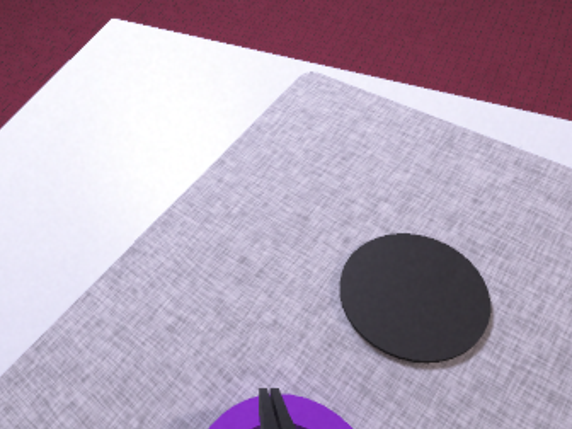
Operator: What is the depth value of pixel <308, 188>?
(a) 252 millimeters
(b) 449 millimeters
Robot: b
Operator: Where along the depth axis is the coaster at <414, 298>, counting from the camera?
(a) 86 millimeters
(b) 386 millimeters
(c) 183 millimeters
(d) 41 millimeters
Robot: b
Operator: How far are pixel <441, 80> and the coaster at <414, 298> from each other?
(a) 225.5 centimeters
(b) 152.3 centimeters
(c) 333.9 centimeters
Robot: b
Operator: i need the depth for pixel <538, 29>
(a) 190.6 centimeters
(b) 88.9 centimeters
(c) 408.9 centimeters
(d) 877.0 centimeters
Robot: a
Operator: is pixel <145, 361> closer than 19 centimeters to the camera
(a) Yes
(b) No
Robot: b
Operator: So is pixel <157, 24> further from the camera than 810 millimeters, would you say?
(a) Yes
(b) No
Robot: a
